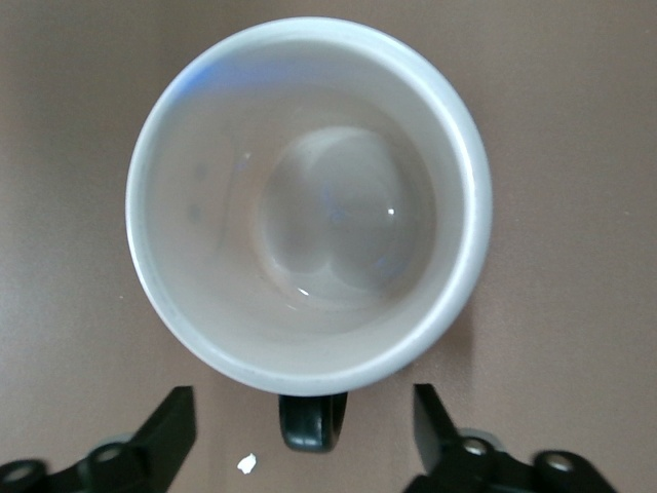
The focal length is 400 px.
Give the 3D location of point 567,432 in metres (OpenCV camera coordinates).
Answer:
(0.103, 0.081, 0.171)

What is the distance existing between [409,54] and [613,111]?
0.404 ft

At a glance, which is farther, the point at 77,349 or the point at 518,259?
the point at 77,349

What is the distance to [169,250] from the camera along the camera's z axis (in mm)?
116

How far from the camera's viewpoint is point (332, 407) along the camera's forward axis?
12.4cm

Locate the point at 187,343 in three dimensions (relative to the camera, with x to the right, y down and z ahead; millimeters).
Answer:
(-38, 25, 104)

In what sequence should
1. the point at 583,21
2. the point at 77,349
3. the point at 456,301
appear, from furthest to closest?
the point at 77,349
the point at 583,21
the point at 456,301

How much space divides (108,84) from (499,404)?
24.4 centimetres

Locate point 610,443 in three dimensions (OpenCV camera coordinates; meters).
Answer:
(0.120, 0.084, 0.169)

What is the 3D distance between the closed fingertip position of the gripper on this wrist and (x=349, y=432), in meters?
0.041

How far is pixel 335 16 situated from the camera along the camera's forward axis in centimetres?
18.2

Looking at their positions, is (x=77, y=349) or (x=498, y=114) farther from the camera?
(x=77, y=349)

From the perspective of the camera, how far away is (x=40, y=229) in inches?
8.23

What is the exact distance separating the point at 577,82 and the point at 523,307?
0.099 metres

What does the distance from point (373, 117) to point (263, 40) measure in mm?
67

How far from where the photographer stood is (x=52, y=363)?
0.210 m

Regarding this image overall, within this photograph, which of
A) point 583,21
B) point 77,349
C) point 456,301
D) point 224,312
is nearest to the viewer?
point 456,301

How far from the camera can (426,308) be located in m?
0.099

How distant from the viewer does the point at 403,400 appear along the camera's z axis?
0.182 meters

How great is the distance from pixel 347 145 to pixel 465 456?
131 millimetres

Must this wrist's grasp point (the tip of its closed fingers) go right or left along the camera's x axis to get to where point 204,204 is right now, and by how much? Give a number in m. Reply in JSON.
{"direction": "left", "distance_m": 0.034}

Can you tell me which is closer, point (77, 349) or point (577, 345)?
point (577, 345)

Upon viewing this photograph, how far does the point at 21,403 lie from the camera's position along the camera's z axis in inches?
8.43

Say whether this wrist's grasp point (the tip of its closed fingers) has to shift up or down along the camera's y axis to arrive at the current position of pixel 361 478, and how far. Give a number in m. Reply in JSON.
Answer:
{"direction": "down", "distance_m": 0.049}

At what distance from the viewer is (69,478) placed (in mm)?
103

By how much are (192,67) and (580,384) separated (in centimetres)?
19.1

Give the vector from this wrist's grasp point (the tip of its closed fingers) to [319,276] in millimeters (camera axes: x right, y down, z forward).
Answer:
(6, -46, 21)
